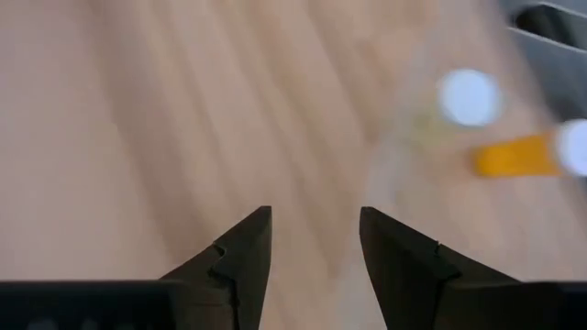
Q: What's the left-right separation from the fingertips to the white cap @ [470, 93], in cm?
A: Right by 7.1 cm.
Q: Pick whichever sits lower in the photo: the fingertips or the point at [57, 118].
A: The fingertips.
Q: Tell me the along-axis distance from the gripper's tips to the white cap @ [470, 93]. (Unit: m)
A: 0.042 m.
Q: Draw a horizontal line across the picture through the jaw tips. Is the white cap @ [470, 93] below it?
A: No.
